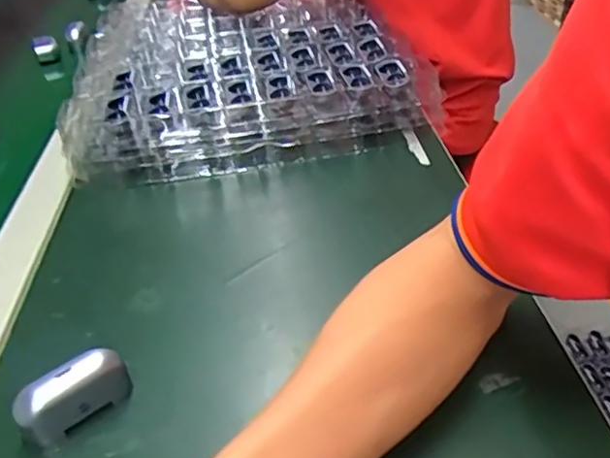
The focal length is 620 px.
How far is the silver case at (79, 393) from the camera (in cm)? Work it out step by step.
Endpoints: (19, 430), (123, 361)
True size ~ 6.9 cm
Apparent size = sqrt((123 - 19)**2 + (430 - 361)**2) = 125 px
Depth = focal length * true size / apparent size = 620 * 6.9 / 125 = 34.2 cm
